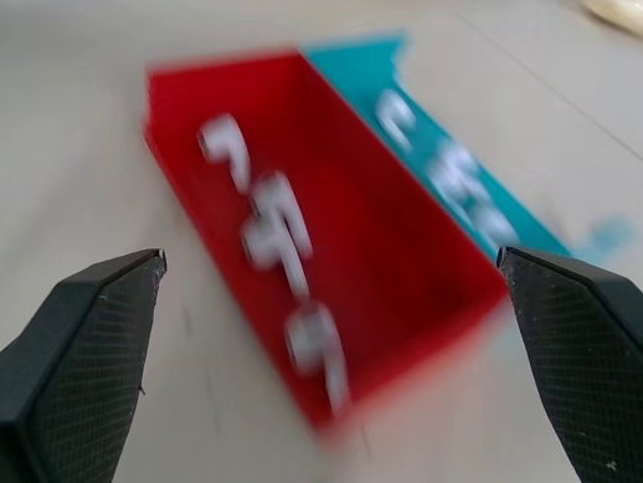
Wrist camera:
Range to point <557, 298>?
8.3 centimeters
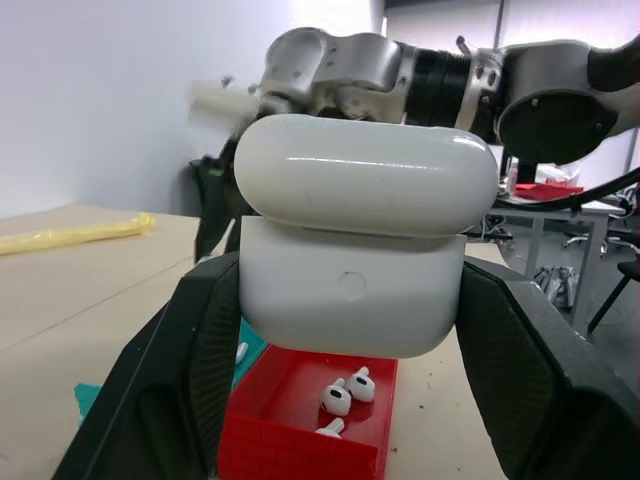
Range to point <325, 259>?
8.5 centimeters
